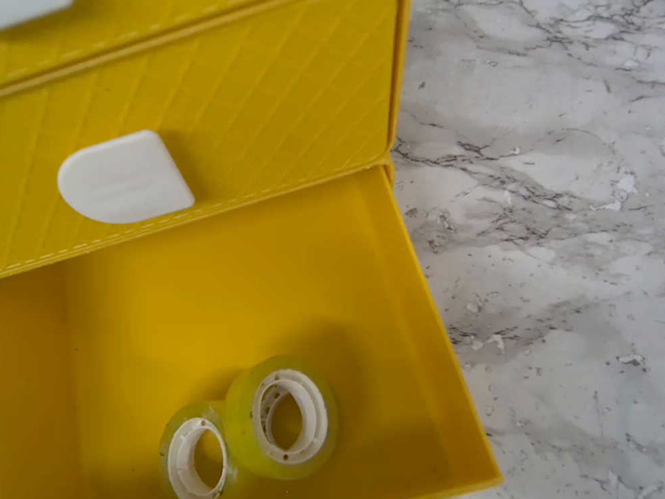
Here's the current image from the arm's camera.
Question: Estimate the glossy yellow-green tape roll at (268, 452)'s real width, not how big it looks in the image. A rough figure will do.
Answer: roughly 5 cm

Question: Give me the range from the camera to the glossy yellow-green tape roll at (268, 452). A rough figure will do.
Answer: 18 cm from the camera.

